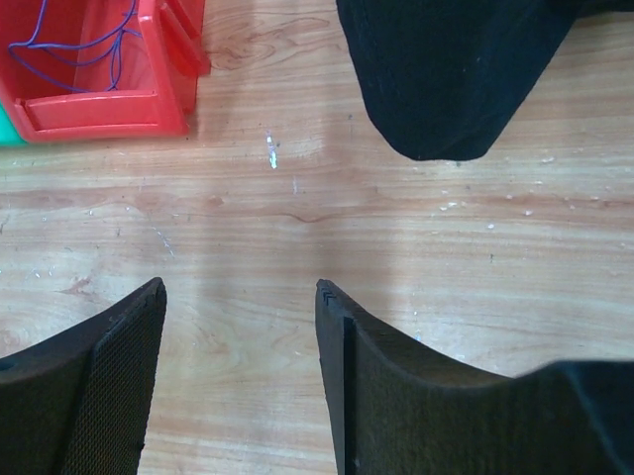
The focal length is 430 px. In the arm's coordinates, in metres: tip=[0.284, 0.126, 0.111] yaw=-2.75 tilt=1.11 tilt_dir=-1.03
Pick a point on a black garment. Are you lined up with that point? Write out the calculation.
Black garment: pixel (450, 56)
Where the gripper would land if lowered straight down: (298, 306)
Error right in the picture ≈ 0.065 m
Error up in the picture ≈ 0.042 m
Picture right, in the arm's axes = (cos(yaw), sin(yaw)) = (cos(-2.75), sin(-2.75)) = (-0.924, -0.382)
Picture up, in the arm's axes = (-sin(yaw), cos(yaw)) = (0.382, -0.924)
Move = error right · picture right + error up · picture up = 0.065 · (-0.924, -0.382) + 0.042 · (0.382, -0.924) = (-0.044, -0.064) m
Target = tip + move = (0.284, 0.126) + (-0.044, -0.064) = (0.240, 0.062) m
Distance to move = √((-0.044)² + (-0.064)²) = 0.078 m
Lined up (within 0.02 m)? 0.078 ≥ 0.02, so no
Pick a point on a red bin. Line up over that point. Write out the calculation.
Red bin: pixel (147, 106)
Where the gripper would land if lowered straight down: (298, 306)
Error right in the picture ≈ -0.079 m
Error up in the picture ≈ 0.114 m
Picture right, in the arm's axes = (cos(yaw), sin(yaw)) = (cos(-2.75), sin(-2.75)) = (-0.924, -0.382)
Picture up, in the arm's axes = (-sin(yaw), cos(yaw)) = (0.382, -0.924)
Move = error right · picture right + error up · picture up = -0.079 · (-0.924, -0.382) + 0.114 · (0.382, -0.924) = (0.117, -0.075) m
Target = tip + move = (0.284, 0.126) + (0.117, -0.075) = (0.401, 0.051) m
Distance to move = √(0.117² + (-0.075)²) = 0.139 m
Lined up before moving (within 0.02 m)? 0.139 ≥ 0.02, so no
